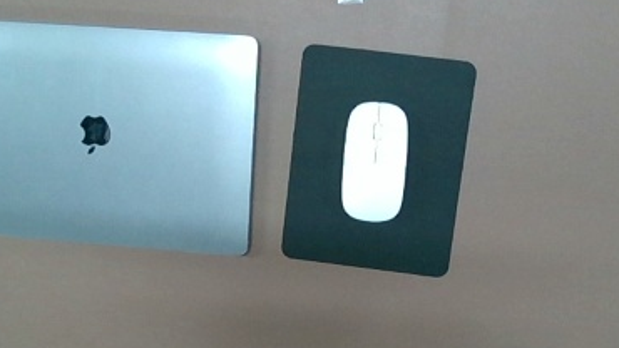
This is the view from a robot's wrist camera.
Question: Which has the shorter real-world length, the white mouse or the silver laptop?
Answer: white mouse

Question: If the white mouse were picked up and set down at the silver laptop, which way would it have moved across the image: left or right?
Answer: left

